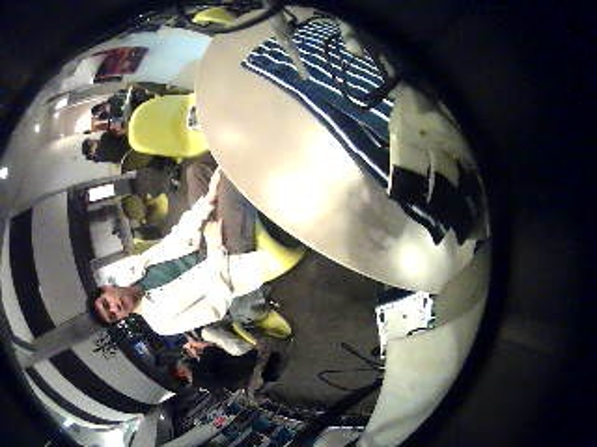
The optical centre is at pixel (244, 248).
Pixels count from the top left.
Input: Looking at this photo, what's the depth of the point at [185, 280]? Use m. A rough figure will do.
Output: 0.58
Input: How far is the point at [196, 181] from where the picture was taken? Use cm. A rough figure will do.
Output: 62
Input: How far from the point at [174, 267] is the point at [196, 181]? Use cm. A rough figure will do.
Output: 43
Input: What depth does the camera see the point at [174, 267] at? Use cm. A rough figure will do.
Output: 64
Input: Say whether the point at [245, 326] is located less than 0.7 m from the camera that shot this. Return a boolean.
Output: False
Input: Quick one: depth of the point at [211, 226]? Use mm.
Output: 584
